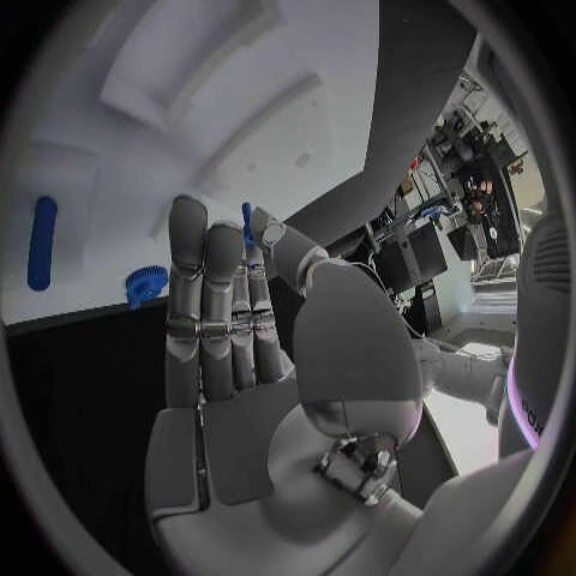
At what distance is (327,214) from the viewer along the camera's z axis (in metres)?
0.318

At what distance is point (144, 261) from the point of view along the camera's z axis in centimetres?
14.7

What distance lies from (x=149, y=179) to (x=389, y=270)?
4.328 ft

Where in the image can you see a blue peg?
(43, 244)

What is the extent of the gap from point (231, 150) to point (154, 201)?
6.8 centimetres

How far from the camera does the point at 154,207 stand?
0.100 meters

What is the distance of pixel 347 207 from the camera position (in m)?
0.325

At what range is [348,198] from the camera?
286 mm

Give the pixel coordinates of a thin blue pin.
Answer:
(246, 223)

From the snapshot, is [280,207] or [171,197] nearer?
[171,197]

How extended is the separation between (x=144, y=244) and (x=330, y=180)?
23.1cm

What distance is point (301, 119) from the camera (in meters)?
0.095

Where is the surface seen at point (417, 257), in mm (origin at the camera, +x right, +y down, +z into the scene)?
(916, -165, 877)

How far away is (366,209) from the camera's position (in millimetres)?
401

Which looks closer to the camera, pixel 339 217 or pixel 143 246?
pixel 143 246

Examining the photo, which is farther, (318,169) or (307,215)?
(307,215)

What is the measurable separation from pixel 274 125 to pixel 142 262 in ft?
0.593

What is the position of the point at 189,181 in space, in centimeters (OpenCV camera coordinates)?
(-7.3, -6.5, 10.2)

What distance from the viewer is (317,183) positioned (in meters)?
0.188
